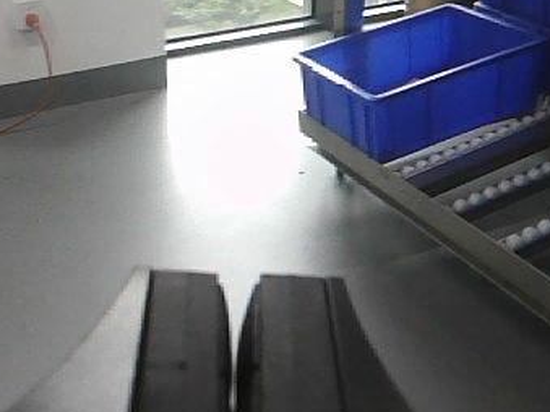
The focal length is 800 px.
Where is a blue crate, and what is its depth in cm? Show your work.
Location: (448, 94)
Opposite edges: (310, 116), (543, 42)
Size in pixels = sqrt((543 - 310)^2 + (116 - 42)^2) = 244 px
Actual size: about 57.8 cm
Depth = focal length * actual size / size in pixels = 800 * 57.8 / 244 = 189.5 cm
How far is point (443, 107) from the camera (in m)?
1.84
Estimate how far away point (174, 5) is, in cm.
307.2
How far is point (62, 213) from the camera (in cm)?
208.3
